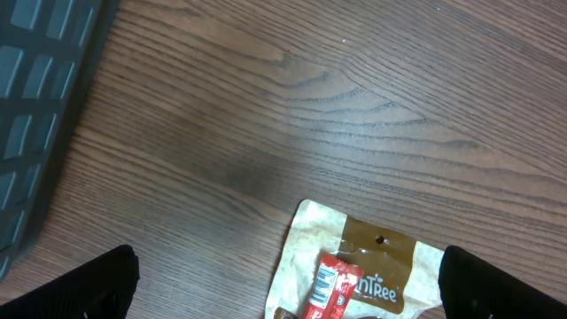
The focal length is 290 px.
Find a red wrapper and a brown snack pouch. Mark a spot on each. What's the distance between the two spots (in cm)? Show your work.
Red wrapper: pixel (337, 278), depth ≈ 23.0 cm
Brown snack pouch: pixel (396, 291), depth ≈ 24.9 cm
Difference across the image ≈ 5.8 cm
Depth difference = 24.9 − 23.0 = 1.9 cm
Total distance = √(difference across the image² + depth difference²) = √(5.8² + 1.9²) = 6.1 cm
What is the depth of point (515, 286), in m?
0.067
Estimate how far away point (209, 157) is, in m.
0.245
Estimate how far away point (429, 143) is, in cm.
25.1
